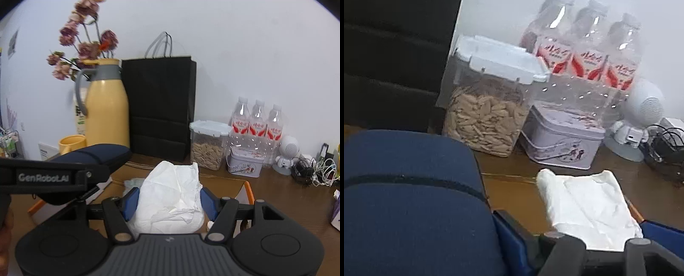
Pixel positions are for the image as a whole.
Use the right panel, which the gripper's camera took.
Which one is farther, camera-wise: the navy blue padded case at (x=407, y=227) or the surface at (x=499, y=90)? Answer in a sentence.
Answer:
The surface at (x=499, y=90) is more distant.
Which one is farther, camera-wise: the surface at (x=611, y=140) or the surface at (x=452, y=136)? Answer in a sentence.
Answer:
The surface at (x=611, y=140) is more distant.
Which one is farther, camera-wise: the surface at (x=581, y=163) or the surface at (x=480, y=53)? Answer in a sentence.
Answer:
The surface at (x=581, y=163) is more distant.
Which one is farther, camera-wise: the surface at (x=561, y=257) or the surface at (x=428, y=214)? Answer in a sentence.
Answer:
The surface at (x=428, y=214) is more distant.
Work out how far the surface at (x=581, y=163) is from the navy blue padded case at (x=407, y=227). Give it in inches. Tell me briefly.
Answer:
About 18.7 inches, straight-line.
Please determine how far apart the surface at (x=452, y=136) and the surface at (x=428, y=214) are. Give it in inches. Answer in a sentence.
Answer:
That's roughly 15.3 inches.
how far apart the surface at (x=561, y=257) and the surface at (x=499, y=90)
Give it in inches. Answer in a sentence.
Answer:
I get 15.6 inches.
